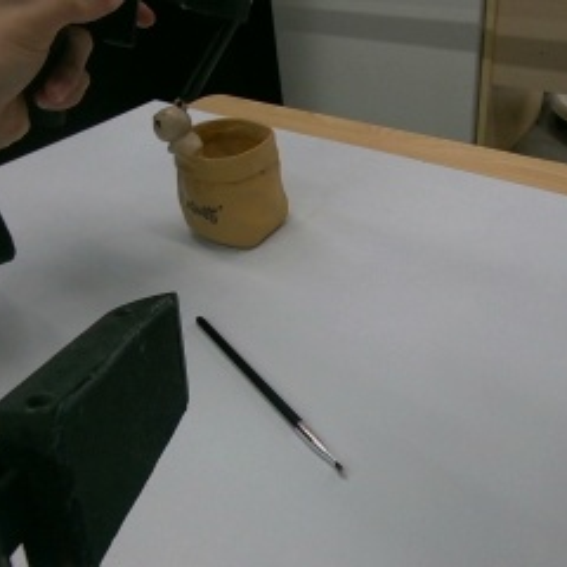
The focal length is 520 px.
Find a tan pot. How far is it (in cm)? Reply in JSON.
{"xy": [232, 194], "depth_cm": 36.6}
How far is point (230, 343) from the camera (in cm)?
31.7
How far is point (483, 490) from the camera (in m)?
0.233
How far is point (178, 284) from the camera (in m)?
0.366
